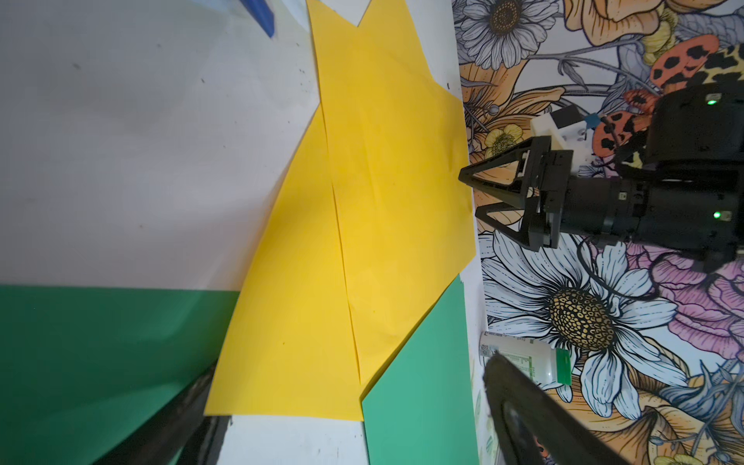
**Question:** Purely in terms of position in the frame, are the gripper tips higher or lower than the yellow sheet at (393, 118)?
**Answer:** lower

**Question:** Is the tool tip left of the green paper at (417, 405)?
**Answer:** yes

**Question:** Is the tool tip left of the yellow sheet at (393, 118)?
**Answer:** yes

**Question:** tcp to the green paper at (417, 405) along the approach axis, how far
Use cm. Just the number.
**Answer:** 6.7

